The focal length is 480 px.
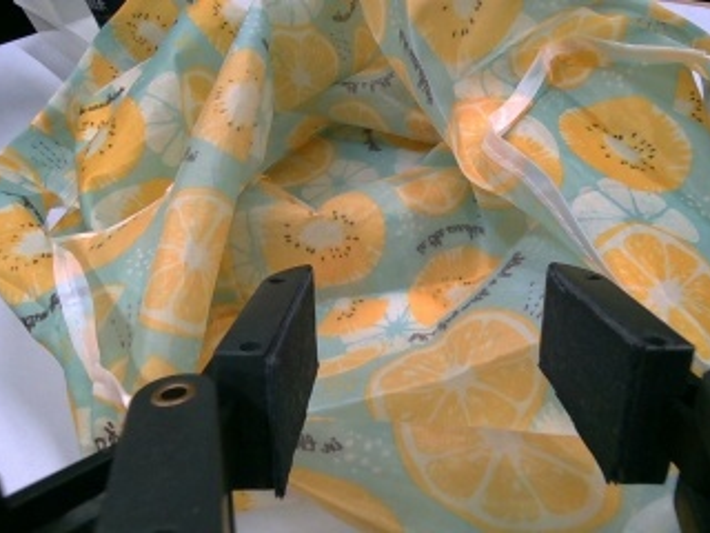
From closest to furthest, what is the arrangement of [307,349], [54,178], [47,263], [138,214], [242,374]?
1. [242,374]
2. [307,349]
3. [47,263]
4. [138,214]
5. [54,178]

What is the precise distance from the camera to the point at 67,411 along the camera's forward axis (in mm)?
194

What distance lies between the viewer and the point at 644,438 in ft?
0.23

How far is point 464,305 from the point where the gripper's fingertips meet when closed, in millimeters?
56

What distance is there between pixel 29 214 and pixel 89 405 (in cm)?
8.9

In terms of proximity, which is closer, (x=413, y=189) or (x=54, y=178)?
(x=413, y=189)

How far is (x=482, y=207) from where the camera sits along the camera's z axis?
0.19m

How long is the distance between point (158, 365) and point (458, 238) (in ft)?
0.40

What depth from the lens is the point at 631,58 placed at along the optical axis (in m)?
0.17

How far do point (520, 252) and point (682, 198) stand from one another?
59mm

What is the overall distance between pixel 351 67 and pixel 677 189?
0.518 ft

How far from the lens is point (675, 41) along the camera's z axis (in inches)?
6.68

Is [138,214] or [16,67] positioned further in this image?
[16,67]

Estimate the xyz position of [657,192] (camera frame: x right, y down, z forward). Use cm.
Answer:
(10.4, -2.6, 15.7)

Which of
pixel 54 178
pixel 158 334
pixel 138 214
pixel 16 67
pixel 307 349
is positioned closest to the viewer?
pixel 307 349

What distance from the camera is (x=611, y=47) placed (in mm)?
177

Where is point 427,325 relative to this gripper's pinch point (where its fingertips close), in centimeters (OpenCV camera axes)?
(1.0, 1.4, 6.9)

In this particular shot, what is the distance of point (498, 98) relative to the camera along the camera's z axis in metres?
0.18

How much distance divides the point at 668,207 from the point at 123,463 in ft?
0.55

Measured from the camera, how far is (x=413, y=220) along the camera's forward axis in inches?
7.66

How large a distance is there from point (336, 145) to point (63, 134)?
14.0cm

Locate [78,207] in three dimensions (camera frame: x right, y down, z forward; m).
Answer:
(-0.125, -0.027, 0.227)

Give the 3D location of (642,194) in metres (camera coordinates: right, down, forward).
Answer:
(0.097, -0.024, 0.155)

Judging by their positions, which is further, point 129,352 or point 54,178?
point 54,178

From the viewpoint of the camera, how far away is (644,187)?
15.8 cm

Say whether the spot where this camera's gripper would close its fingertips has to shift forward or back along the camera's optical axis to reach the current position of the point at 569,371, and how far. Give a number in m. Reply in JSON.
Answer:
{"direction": "back", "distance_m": 0.025}

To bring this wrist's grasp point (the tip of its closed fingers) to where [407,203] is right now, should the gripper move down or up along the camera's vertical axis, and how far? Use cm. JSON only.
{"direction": "up", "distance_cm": 3.4}
